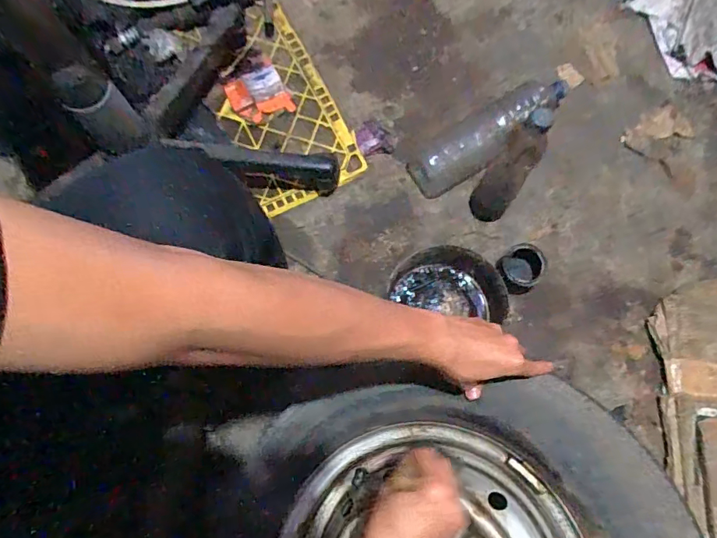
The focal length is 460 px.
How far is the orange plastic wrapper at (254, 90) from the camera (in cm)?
85.5
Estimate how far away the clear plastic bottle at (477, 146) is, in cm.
82.7
